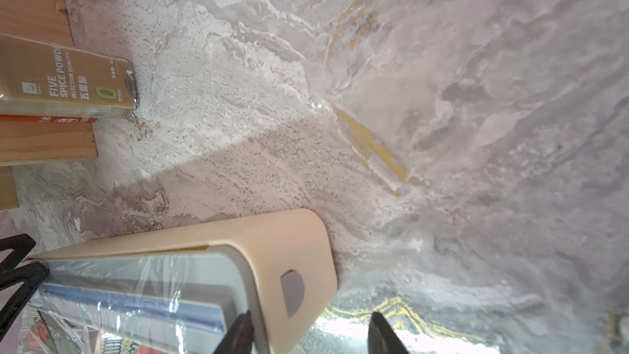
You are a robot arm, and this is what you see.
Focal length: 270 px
To get the tool pointing straight at the plastic wrap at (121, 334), which way do I go and by how much in cm? Leave out the unit. Use signs: + is right and up.
=> [-11.9, -7.0]
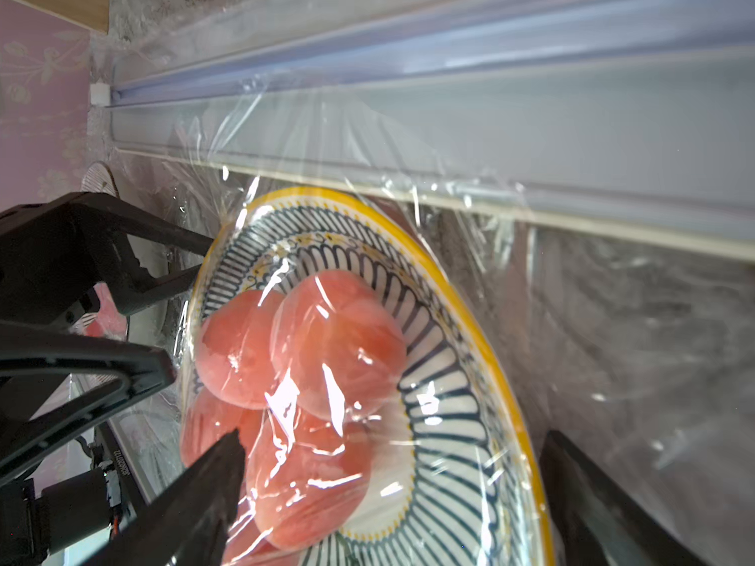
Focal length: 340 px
To get the tool pointing straight at the plastic wrap at (688, 360), which way do I go and by how much in cm? Leave out the unit. Positive means right and up.
=> [7.9, 2.6]
